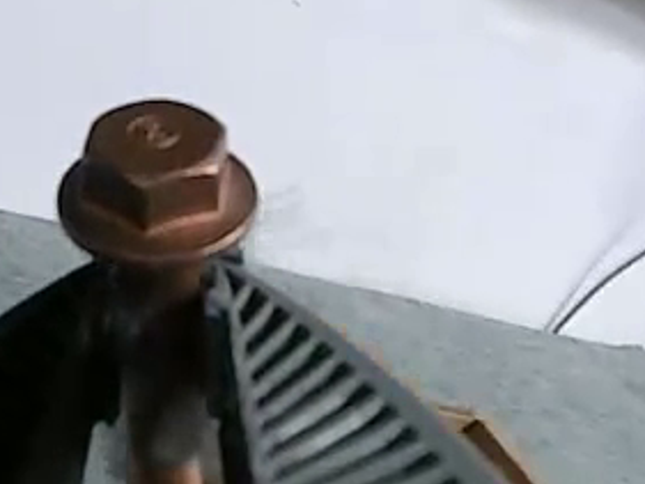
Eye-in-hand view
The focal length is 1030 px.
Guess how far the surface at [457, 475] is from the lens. I'd estimate 9.8 cm.
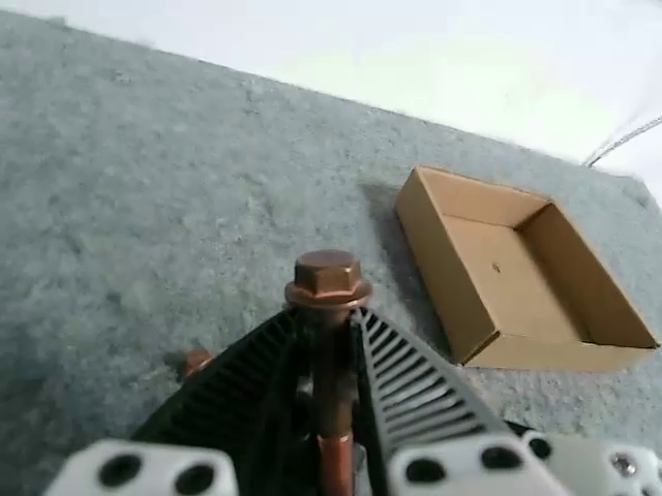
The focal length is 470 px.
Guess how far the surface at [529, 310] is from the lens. I'd estimate 35.2 cm.
